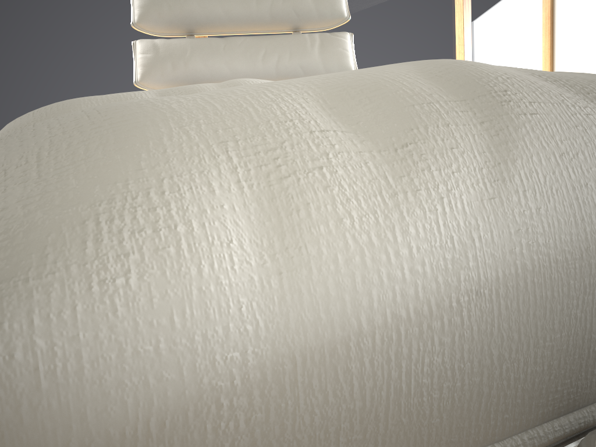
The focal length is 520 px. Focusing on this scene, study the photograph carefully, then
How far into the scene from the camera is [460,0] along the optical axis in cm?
334

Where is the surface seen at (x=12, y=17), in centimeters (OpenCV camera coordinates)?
(-110, -74, 199)

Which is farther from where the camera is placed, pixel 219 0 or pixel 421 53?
pixel 421 53

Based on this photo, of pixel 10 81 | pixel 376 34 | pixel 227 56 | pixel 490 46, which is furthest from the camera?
pixel 490 46

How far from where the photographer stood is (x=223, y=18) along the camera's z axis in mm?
1321

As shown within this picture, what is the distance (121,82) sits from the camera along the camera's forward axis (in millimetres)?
2236

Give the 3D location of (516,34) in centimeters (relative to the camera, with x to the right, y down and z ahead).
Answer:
(156, -124, 369)

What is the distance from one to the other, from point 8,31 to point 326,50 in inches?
55.2

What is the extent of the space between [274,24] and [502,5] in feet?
9.25

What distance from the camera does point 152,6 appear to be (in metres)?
1.28

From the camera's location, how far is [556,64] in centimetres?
390

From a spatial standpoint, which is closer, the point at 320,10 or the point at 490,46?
the point at 320,10

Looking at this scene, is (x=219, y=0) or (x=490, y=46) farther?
(x=490, y=46)

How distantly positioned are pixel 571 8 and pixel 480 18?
0.85 meters

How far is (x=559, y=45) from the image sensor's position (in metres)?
3.86

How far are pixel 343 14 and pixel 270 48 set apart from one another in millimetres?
232

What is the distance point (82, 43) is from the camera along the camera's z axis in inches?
84.2

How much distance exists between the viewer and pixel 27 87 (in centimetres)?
204

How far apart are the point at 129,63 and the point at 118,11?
21 centimetres

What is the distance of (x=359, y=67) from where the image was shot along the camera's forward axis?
116 inches

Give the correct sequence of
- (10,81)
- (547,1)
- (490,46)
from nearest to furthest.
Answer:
1. (10,81)
2. (490,46)
3. (547,1)

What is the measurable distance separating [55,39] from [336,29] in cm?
144

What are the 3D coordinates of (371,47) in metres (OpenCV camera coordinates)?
(0.42, -0.93, 2.97)
